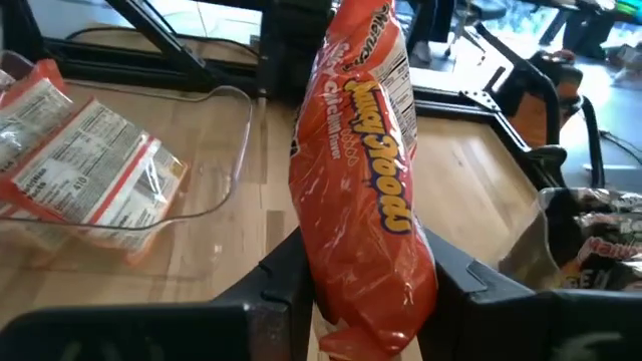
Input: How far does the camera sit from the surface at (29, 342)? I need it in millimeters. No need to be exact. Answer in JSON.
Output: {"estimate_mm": 36}
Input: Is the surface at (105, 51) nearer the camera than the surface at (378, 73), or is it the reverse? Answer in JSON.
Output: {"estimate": "surface at (378, 73)"}
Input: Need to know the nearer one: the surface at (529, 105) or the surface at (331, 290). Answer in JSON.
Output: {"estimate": "surface at (331, 290)"}
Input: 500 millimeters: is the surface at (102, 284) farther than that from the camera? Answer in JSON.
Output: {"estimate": false}
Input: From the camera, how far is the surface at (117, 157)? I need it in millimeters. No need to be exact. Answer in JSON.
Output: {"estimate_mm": 288}
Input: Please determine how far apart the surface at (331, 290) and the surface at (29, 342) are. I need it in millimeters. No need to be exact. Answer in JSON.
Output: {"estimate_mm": 52}
